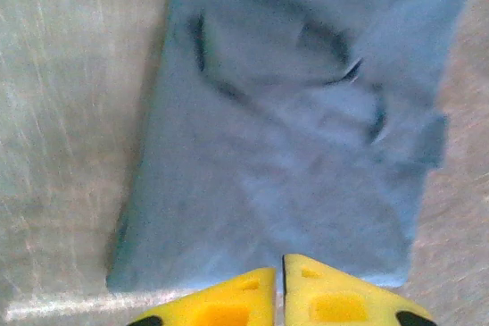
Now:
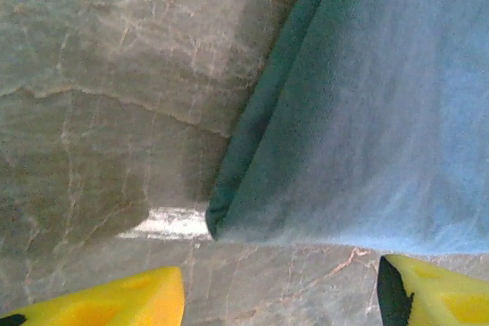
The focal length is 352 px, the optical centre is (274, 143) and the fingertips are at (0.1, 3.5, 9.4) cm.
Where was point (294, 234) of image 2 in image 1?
[148, 285]
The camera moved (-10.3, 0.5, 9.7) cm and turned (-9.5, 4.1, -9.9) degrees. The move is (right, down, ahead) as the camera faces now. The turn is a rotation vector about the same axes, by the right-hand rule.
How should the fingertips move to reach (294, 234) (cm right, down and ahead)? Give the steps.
Same point in image 1: (148, 285)
Lens distortion: small
Corrected for the turn = (148, 285) rotated by (9.5, -4.1, 9.9) degrees = (108, 199)
Shift in x = 108 - 294 = -186 px
Pixels from centre = 108 - 274 = -166 px
Depth = (focal length * move right - pixels from centre * move ahead) / shift = (352 * (-10.3) - (-166) * 9.7) / (-186) = (-3625.6 - (-1610.2)) / (-186) = -2015.4 / (-186) = 10.8 cm
Right of the camera = (x - centre x) * depth / focal length = (294 - 274) * 10.8 / 352 = 0.6 cm
Down from the camera = (y - centre y) * depth / focal length = (234 - 143) * 10.8 / 352 = 2.8 cm
Offset = (right, down, depth) - fingertips = (0.6, 2.8, 10.8) - (0.1, 3.5, 9.4) = (0.5, -0.7, 1.4) cm
Between the fingers? no
